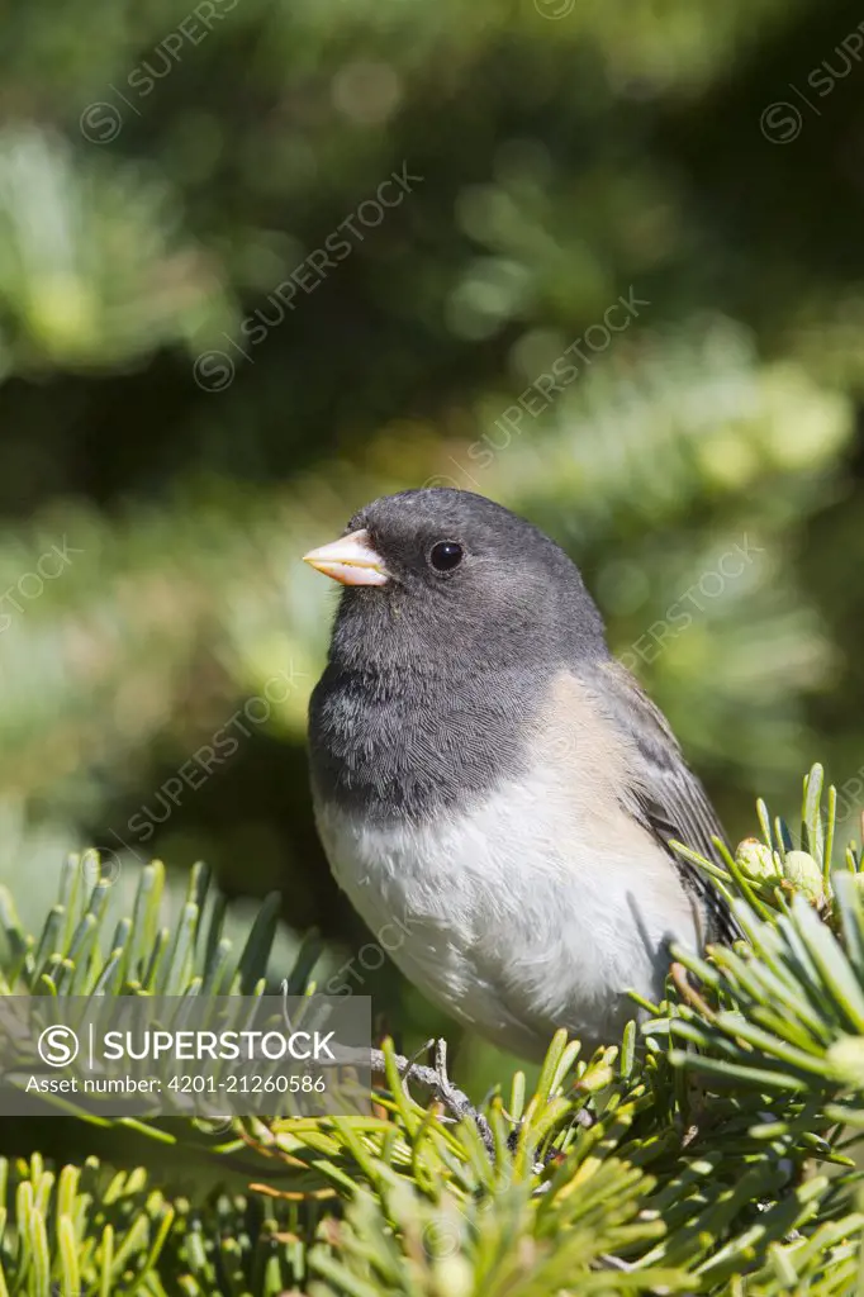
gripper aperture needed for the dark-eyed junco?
1.9 inches.

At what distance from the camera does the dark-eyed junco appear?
9.5 inches.

